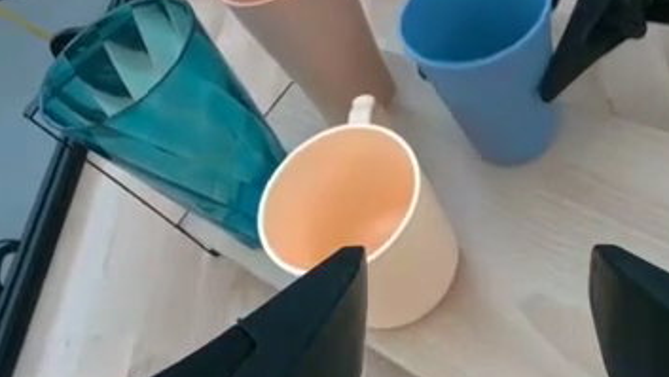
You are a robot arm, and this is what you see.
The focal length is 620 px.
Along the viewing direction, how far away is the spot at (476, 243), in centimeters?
About 35.1 cm.
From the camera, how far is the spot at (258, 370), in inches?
About 2.6 in.
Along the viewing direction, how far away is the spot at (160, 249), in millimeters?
About 528 mm.
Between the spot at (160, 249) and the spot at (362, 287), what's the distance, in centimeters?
About 45.4 cm.
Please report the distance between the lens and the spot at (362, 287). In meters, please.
About 0.098 m.
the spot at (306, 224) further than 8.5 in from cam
Yes.
